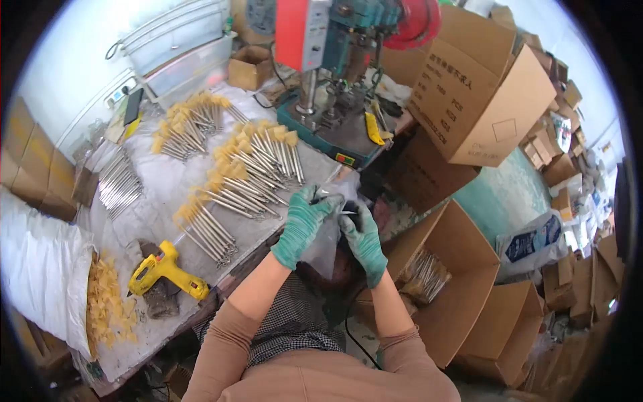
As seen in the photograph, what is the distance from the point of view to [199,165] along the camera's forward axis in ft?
1.71

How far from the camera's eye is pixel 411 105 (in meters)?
0.67

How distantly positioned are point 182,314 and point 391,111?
0.89 meters

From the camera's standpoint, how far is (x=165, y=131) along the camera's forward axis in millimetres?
521

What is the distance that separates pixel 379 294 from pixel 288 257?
0.19 m

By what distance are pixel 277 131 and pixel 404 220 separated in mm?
814

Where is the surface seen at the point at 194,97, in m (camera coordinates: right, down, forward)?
(-0.444, -0.415, 0.591)

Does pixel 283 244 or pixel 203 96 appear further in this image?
pixel 203 96

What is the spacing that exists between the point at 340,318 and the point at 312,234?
68.9cm

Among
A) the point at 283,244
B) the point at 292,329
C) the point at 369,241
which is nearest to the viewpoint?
the point at 283,244

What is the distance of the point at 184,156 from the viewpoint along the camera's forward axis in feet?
1.70

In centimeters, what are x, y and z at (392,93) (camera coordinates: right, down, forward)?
(31.3, -45.9, 69.2)

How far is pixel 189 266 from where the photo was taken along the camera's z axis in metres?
0.41

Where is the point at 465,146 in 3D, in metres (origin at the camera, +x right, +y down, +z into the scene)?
(0.474, -0.197, 0.502)

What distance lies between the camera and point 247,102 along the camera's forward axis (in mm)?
627

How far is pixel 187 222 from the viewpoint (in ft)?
1.43

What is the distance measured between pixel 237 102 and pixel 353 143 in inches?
17.85

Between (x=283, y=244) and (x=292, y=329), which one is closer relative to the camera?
(x=283, y=244)

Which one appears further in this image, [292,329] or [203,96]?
[203,96]

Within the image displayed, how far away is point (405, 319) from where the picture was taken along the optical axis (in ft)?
1.10

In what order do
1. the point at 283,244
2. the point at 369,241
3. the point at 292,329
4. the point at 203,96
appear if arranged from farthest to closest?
1. the point at 203,96
2. the point at 292,329
3. the point at 369,241
4. the point at 283,244

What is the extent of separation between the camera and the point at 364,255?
0.35 metres

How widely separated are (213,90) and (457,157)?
92.8 centimetres
